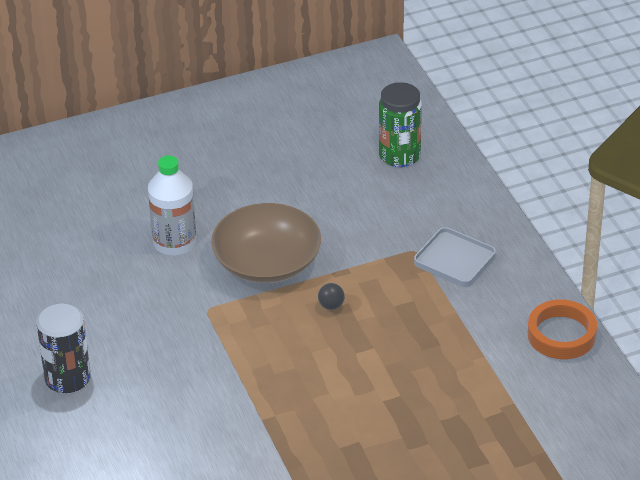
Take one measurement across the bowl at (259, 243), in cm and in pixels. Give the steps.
True size ≈ 16.4 cm
Edges: (211, 243), (320, 243)
Size in pixels = 320 - 211 = 109 px
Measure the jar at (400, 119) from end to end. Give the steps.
True size ≈ 13.5 cm
Edges: (400, 82), (400, 166)
Size in pixels = 166 - 82 = 84 px
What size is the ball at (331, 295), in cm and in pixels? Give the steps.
True size ≈ 3.8 cm
Edges: (331, 283), (331, 309)
Size in pixels = 309 - 283 = 26 px
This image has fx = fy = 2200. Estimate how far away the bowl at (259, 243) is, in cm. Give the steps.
Depth = focal length × true size / size in pixels = 2200 × 16.4 / 109 = 331.0 cm
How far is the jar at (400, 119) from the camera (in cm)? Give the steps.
Depth = focal length × true size / size in pixels = 2200 × 13.5 / 84 = 353.6 cm
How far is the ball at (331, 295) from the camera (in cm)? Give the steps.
Depth = focal length × true size / size in pixels = 2200 × 3.8 / 26 = 321.5 cm
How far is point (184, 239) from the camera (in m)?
3.324
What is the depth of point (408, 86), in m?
3.428
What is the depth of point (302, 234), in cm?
334.2
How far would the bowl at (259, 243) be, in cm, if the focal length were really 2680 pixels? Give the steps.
Depth = focal length × true size / size in pixels = 2680 × 16.4 / 109 = 403.2 cm
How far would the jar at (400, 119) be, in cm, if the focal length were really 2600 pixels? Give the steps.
Depth = focal length × true size / size in pixels = 2600 × 13.5 / 84 = 417.9 cm
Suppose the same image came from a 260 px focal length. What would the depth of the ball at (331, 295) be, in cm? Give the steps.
Depth = focal length × true size / size in pixels = 260 × 3.8 / 26 = 38.0 cm
